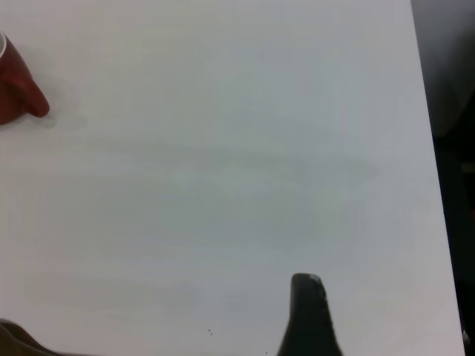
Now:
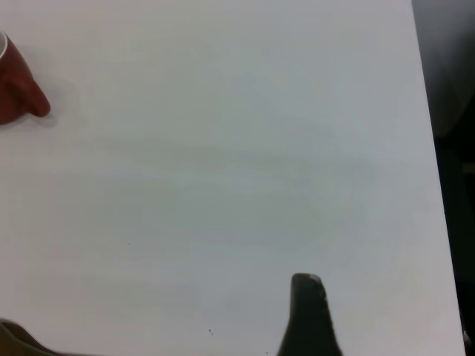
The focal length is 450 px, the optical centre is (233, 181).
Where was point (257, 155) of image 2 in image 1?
[256, 155]
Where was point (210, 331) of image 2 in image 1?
[209, 331]
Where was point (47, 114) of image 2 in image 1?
[46, 114]
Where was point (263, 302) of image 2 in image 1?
[262, 302]
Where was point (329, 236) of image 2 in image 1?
[328, 237]
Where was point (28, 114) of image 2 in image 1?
[27, 114]
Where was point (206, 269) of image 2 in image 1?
[205, 269]
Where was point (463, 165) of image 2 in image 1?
[462, 164]
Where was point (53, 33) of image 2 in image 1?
[52, 33]
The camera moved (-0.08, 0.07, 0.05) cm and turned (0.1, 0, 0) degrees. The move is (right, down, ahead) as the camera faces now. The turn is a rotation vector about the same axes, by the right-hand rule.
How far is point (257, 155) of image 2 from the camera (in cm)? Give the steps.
In image 1: (256, 155)
Lens distortion: small
With the camera's turn undone = (256, 155) rotated by (-0.1, 0, 0) degrees = (256, 156)
Disparity in x = 256 - 257 = -1 px, too small to triangulate
Estimated depth ≈ 54.6 cm
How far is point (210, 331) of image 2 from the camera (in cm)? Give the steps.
In image 1: (209, 331)
Lens distortion: small
With the camera's turn undone = (209, 331) rotated by (-0.1, 0, 0) degrees = (209, 332)
Disparity in x = 209 - 210 = -1 px, too small to triangulate
Estimated depth ≈ 44.4 cm
